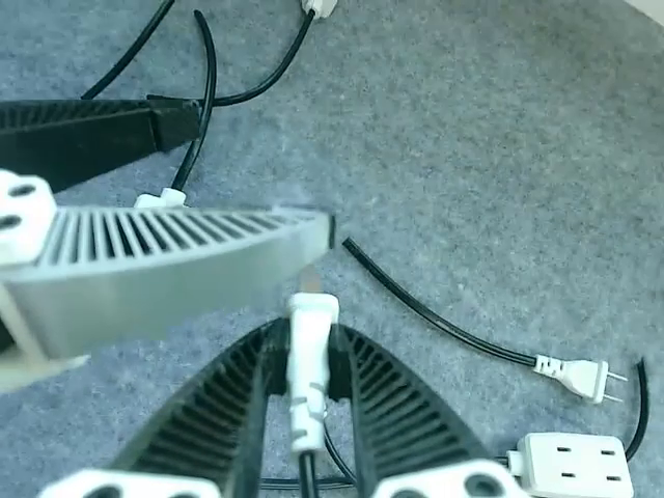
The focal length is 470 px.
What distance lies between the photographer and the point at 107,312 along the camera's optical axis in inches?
3.34

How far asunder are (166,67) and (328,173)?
0.367 feet

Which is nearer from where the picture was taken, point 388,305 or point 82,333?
point 82,333

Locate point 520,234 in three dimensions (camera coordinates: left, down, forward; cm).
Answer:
(-10.6, -0.9, 28.1)

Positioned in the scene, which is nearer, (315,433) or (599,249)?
(315,433)

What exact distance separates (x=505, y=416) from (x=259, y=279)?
0.21 m

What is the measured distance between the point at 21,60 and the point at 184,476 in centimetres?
27.8

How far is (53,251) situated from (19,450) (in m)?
0.18

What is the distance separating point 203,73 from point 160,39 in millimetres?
33

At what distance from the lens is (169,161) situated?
0.26 meters

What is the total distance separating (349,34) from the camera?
0.30 meters

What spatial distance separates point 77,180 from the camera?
0.14 m

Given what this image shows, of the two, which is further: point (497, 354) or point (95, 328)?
point (497, 354)

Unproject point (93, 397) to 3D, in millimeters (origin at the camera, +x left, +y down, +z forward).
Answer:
(118, 70, 223)

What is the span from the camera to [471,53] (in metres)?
0.31

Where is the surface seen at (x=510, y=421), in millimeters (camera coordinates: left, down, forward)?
(-90, 92, 252)

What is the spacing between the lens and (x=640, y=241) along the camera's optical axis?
294 millimetres

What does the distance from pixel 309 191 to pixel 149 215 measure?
0.17 meters

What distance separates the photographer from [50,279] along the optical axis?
0.255 ft

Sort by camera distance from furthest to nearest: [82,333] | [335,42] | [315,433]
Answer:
[335,42] > [315,433] > [82,333]

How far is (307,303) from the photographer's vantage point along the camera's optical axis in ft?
0.43

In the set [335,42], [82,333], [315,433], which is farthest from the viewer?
[335,42]

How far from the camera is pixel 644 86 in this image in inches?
12.90
